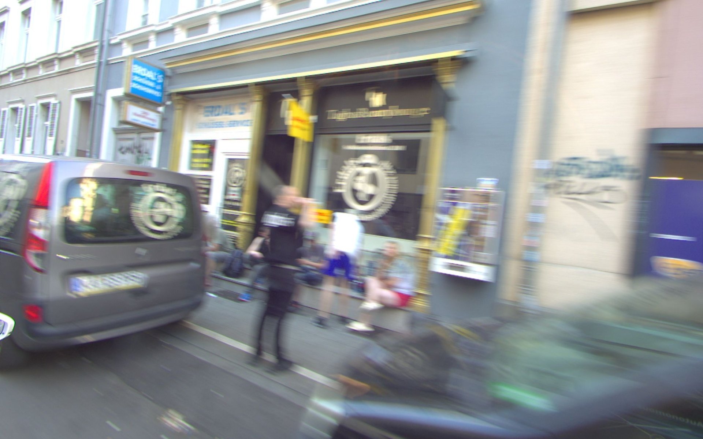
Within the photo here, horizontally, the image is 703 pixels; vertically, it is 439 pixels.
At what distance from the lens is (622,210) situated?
382 cm

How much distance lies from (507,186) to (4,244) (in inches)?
190

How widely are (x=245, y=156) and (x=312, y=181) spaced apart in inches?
70.2

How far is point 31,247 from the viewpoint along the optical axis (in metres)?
2.71

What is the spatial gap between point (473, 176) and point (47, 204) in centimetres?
430

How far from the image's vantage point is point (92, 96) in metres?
9.87

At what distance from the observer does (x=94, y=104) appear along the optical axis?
958 centimetres

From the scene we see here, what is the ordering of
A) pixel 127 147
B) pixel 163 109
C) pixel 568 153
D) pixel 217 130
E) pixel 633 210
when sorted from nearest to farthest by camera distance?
pixel 633 210, pixel 568 153, pixel 217 130, pixel 163 109, pixel 127 147

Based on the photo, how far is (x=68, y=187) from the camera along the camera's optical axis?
285 cm

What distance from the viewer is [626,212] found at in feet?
12.5

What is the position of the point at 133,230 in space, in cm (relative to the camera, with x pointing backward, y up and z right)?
(-327, -1, -199)

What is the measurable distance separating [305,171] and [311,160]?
0.68ft

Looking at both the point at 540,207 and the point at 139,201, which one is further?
the point at 540,207

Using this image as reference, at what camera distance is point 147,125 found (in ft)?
25.1

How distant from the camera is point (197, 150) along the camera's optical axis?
8257 mm

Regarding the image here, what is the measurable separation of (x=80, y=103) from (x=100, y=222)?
31.6ft

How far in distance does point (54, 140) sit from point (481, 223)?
12.8 meters

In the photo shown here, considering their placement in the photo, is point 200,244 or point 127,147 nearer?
point 200,244

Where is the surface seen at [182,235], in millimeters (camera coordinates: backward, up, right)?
(-3706, -63, -1747)

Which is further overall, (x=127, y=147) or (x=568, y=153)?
(x=127, y=147)

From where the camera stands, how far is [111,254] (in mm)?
3094

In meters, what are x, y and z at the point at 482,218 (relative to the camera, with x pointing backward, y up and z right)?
(-4.20, 0.12, 1.50)

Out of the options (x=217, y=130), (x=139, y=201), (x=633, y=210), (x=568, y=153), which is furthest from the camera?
(x=217, y=130)
